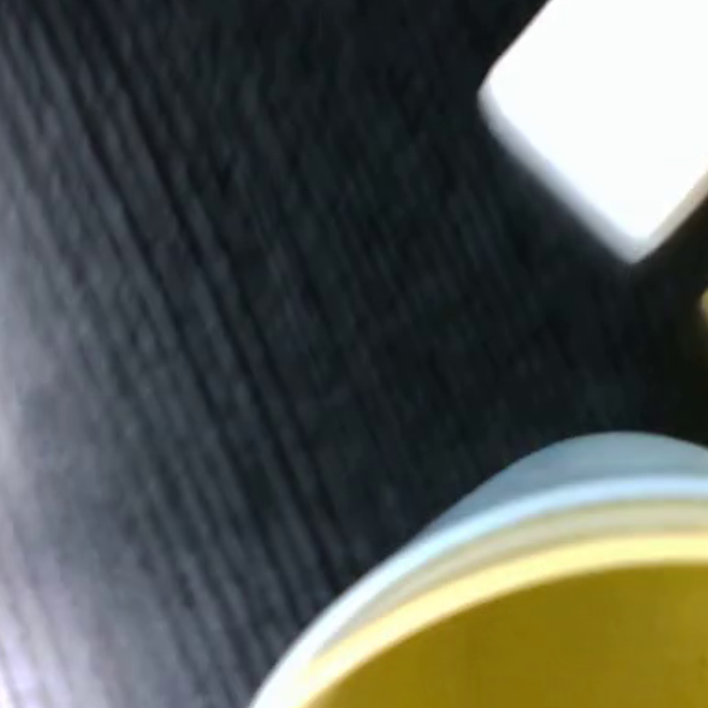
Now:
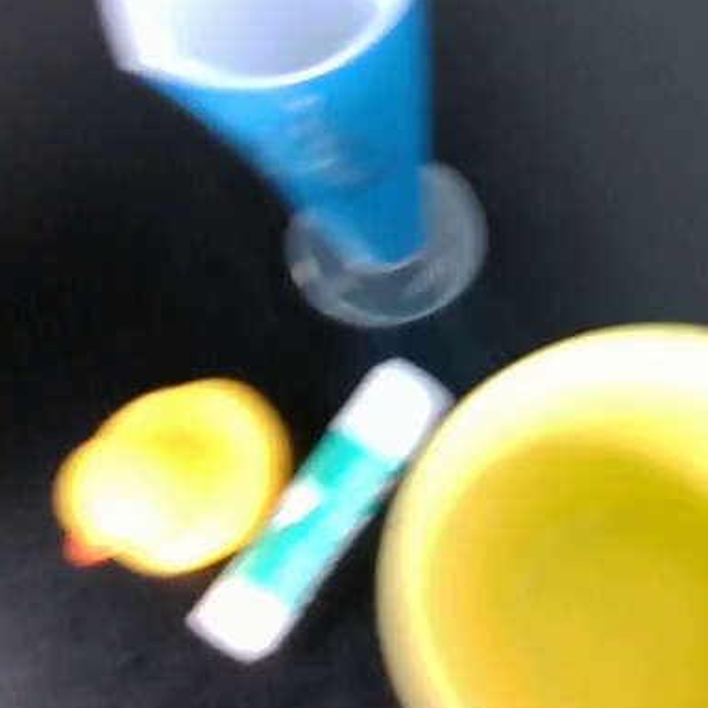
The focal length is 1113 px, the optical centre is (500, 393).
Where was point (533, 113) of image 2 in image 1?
out of view
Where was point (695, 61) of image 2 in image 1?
out of view
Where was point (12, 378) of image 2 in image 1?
out of view
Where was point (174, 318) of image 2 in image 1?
out of view
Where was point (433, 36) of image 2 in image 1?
out of view
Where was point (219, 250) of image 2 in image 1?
out of view
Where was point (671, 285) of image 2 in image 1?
out of view
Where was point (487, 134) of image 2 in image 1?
out of view
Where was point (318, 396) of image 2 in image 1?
out of view
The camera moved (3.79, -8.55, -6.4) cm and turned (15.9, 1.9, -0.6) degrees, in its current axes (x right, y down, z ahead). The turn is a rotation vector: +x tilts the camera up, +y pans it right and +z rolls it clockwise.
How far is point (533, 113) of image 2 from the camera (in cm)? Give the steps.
Same point in image 1: out of view, so can't triangulate
Depth by eye ~ 33.0 cm
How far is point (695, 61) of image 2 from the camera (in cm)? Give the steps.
Same point in image 1: out of view, so can't triangulate
Depth by eye ~ 33.3 cm
